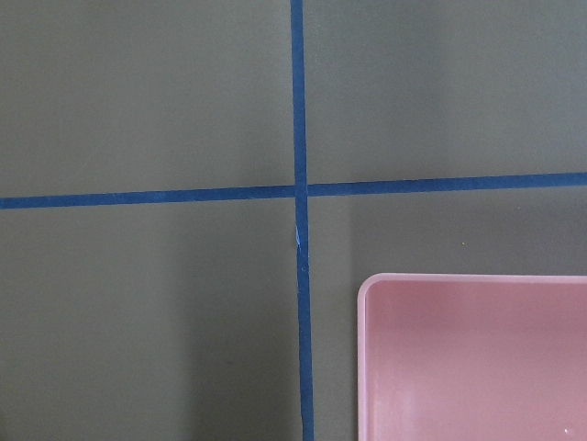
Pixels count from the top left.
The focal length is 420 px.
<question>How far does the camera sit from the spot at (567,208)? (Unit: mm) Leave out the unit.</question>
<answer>331</answer>
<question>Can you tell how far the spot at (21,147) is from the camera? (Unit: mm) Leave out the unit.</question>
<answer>381</answer>
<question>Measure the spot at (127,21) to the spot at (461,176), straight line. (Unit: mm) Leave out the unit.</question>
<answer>319</answer>
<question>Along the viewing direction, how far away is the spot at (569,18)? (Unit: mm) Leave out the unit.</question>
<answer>339</answer>
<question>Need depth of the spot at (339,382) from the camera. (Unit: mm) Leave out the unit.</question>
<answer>342</answer>
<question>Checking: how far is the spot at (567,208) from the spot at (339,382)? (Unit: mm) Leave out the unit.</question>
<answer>226</answer>
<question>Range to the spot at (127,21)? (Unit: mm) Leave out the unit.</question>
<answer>377</answer>
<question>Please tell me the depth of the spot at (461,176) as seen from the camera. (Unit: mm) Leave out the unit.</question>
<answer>341</answer>
